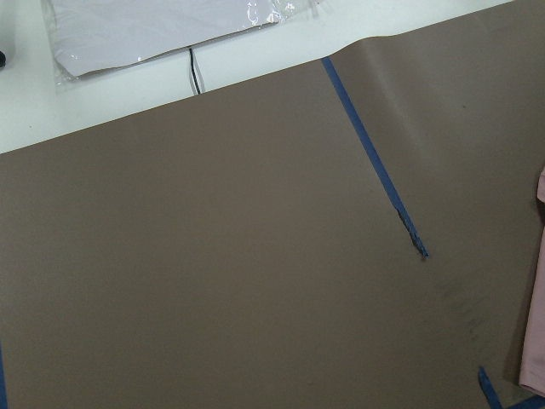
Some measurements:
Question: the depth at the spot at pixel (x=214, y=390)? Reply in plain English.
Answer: Looking through the camera, the spot at pixel (x=214, y=390) is about 34.7 centimetres away.

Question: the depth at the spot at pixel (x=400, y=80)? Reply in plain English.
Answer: Looking through the camera, the spot at pixel (x=400, y=80) is about 45.5 centimetres away.

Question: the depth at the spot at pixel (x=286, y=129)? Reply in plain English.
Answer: Looking through the camera, the spot at pixel (x=286, y=129) is about 43.4 centimetres away.

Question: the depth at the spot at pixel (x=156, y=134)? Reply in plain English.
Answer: Looking through the camera, the spot at pixel (x=156, y=134) is about 43.3 centimetres away.

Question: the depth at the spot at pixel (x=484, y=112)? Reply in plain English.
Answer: Looking through the camera, the spot at pixel (x=484, y=112) is about 44.0 centimetres away.

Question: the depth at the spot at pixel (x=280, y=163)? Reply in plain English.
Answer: Looking through the camera, the spot at pixel (x=280, y=163) is about 42.1 centimetres away.

